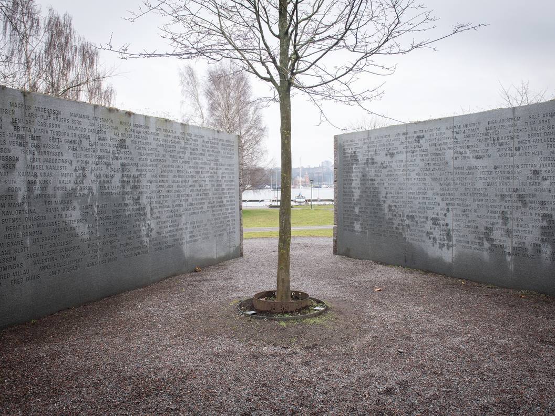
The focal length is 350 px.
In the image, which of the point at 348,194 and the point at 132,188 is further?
the point at 348,194

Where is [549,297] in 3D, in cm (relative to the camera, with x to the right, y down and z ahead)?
(477, 156, 613)

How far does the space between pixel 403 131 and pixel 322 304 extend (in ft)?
17.1

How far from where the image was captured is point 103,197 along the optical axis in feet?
21.0

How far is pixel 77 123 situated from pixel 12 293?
2837mm

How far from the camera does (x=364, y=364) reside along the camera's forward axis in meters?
3.73

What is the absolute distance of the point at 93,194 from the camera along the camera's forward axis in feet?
20.4

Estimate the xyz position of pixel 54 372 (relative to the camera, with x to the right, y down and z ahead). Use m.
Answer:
(-2.27, 1.68, 3.62)

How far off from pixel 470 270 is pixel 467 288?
2.30 ft

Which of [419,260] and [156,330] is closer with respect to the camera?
[156,330]

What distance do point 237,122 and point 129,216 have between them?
18935 mm

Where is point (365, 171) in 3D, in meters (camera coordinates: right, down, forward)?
(2.42, -1.00, 9.67)

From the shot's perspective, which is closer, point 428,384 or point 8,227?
point 428,384

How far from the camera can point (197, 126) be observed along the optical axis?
348 inches

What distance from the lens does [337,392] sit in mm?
3194

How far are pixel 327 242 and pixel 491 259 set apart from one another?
6.19m

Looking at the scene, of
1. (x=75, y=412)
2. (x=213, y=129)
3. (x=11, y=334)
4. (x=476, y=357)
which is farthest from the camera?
(x=213, y=129)

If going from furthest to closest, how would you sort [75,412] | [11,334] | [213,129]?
[213,129], [11,334], [75,412]

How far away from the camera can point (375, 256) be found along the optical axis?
9.46 m

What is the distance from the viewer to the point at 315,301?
5.75m

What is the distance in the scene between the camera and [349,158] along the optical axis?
10.1m

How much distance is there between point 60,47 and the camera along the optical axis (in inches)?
844

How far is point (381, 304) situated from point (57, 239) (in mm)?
5314
